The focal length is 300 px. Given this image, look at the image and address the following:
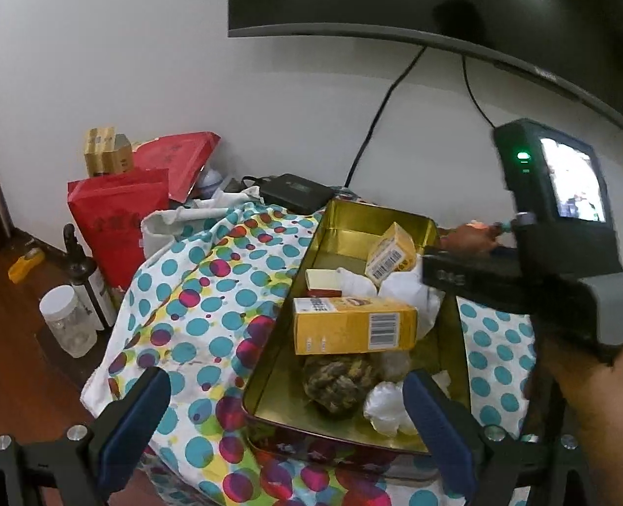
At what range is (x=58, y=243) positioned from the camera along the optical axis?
1.21 meters

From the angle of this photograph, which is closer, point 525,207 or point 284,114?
point 525,207

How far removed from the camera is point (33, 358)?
2.591ft

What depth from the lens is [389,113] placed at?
1.532 feet

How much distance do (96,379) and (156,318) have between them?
7.32 inches

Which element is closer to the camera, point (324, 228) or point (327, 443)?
point (327, 443)

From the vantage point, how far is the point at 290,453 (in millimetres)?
176

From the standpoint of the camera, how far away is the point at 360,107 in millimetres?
478

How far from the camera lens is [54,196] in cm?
98.8

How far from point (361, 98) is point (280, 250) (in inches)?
11.94

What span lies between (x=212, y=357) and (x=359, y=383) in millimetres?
135

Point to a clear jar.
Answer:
(67, 320)

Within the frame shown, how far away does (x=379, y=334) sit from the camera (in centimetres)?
19.8

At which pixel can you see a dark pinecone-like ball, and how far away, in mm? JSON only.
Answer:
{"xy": [337, 379], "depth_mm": 196}

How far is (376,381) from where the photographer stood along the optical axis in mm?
209

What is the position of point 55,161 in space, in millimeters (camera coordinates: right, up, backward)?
(-1016, 408, -859)

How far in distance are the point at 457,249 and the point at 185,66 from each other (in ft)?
2.06

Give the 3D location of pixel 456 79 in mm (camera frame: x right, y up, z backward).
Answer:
(239, 285, -392)

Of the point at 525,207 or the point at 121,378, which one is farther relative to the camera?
the point at 121,378

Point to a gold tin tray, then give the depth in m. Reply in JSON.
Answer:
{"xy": [357, 216], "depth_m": 0.435}
